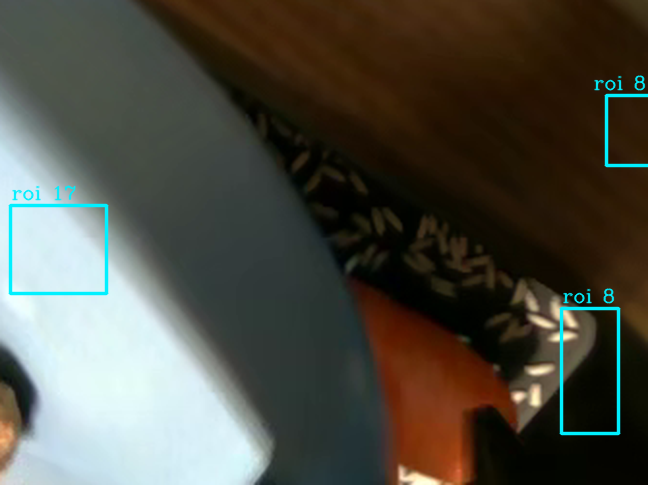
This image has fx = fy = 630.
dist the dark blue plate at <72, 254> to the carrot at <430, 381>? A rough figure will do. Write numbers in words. three inches
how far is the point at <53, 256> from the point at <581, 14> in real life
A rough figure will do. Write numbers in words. five inches
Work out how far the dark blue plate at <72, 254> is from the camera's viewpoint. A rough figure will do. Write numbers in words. five inches
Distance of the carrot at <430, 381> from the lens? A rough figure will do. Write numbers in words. five inches
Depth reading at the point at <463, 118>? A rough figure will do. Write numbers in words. five inches
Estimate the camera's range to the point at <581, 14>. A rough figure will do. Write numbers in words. five inches
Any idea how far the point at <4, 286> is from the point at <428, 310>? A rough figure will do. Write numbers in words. four inches
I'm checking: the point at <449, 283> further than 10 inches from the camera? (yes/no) no
